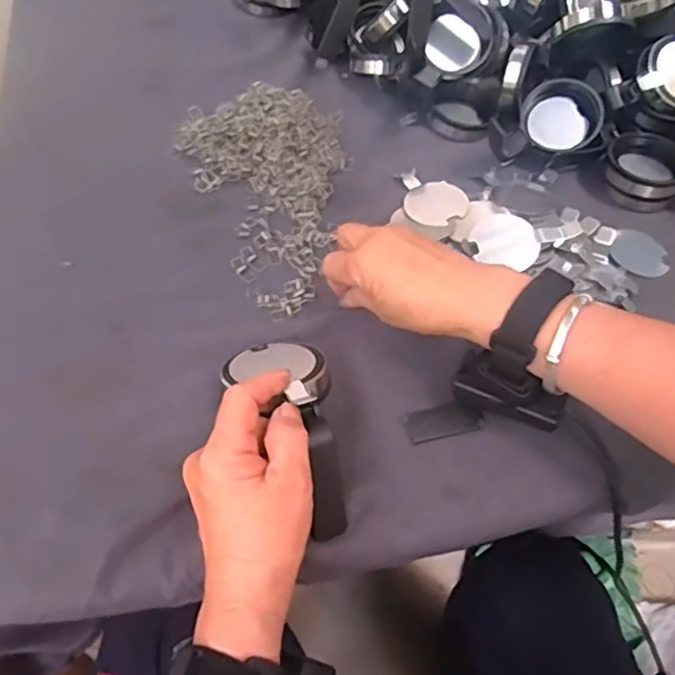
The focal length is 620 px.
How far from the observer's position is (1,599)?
0.328 m

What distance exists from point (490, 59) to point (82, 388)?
0.493 m

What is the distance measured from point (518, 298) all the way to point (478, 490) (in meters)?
0.126

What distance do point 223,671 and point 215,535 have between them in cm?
6.3

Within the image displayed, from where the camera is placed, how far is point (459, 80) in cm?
62.2

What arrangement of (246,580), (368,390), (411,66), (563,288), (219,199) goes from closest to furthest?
(246,580), (563,288), (368,390), (219,199), (411,66)

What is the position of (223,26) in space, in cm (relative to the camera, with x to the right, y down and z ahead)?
(-13.1, -35.5, 69.5)

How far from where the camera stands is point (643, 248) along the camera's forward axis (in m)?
0.552

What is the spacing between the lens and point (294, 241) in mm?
510

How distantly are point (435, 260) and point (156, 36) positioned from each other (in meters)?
0.461

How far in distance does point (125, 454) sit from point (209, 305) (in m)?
0.129

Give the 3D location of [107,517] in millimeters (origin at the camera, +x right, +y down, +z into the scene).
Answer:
(-139, 108, 367)

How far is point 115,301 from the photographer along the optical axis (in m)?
0.460

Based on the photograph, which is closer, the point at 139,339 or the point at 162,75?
the point at 139,339

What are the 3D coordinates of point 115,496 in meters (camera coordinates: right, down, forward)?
(-0.138, 0.098, 0.376)

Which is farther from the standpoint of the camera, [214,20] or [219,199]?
[214,20]

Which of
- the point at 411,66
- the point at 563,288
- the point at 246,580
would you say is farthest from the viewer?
the point at 411,66

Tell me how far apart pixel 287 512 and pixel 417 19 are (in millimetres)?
474

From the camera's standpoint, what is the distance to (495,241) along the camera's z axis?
1.667 ft

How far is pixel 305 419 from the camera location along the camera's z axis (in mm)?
367

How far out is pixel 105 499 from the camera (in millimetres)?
373

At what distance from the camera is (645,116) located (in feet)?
1.931
